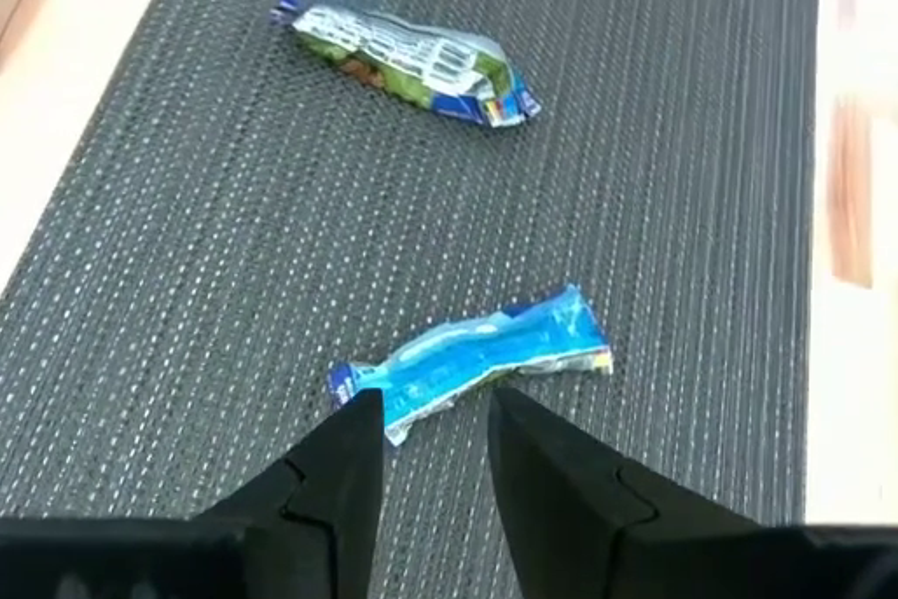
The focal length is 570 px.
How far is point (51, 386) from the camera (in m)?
0.22
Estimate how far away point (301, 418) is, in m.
0.23
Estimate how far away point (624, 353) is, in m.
0.26
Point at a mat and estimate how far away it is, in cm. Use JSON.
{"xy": [175, 259], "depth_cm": 23.8}
